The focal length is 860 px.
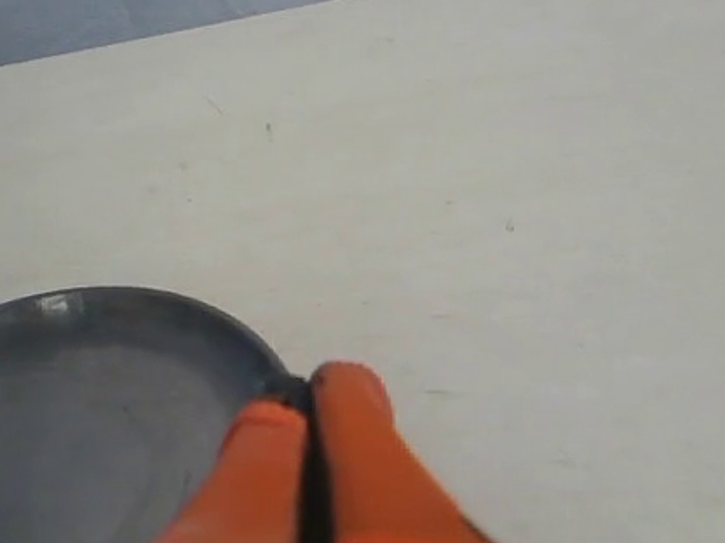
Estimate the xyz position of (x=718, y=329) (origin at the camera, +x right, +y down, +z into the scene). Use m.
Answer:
(0.142, 0.023, 0.360)

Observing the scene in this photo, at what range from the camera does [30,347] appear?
406 millimetres

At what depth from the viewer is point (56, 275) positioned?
454 millimetres

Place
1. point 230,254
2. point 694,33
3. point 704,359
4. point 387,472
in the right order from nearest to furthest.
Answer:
point 387,472 < point 704,359 < point 230,254 < point 694,33

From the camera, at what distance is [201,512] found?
3.28 inches

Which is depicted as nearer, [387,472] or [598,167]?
[387,472]

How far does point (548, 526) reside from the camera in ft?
1.005

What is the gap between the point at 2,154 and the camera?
22.27 inches

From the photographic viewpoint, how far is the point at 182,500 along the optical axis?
1.093 ft

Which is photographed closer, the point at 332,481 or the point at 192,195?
the point at 332,481

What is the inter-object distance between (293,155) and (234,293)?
120 mm

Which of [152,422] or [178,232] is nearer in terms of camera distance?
[152,422]

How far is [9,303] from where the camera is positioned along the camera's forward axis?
414 mm

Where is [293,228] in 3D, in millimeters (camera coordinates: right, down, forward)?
(-37, -23, 454)

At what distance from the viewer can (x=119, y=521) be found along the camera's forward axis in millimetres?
331

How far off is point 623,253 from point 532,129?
114 millimetres

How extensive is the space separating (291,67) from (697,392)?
0.363m

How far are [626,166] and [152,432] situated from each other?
0.269m

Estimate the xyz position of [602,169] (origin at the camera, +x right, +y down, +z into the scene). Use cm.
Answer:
(12.3, -5.3, 45.1)

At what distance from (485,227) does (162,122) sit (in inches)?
9.78

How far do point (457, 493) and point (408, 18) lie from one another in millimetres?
403

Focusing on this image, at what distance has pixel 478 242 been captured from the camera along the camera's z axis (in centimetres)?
42.2

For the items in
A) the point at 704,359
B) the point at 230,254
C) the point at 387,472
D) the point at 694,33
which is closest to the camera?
the point at 387,472
